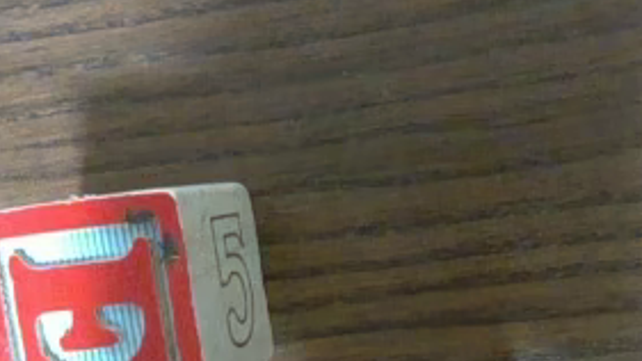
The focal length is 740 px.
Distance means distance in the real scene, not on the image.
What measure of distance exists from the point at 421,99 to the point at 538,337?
1.66 inches

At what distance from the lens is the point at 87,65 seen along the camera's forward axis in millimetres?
130

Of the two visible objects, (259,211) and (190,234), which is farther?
(259,211)

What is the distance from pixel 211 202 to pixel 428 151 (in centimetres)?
3.5

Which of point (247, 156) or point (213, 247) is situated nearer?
point (213, 247)

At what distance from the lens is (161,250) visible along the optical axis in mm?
95

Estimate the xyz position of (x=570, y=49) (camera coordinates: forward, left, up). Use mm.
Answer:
(114, -39, 20)

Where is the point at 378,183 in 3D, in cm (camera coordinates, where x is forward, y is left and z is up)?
(12.0, -0.9, -0.1)

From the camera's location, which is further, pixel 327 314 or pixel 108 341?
pixel 327 314

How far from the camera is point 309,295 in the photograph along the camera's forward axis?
0.122 metres

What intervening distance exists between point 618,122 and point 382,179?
38mm

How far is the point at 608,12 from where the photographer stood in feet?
0.369

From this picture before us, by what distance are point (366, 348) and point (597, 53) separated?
0.195 feet

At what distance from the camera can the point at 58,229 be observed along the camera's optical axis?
0.098 m

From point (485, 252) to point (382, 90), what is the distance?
3.0cm

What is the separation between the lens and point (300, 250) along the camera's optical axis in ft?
0.401

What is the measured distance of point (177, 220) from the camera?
95 millimetres

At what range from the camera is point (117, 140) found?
0.422 ft

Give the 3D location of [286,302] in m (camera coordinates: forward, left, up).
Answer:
(0.123, 0.005, -0.020)

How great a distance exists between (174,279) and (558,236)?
59 millimetres

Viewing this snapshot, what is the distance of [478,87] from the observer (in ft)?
0.382
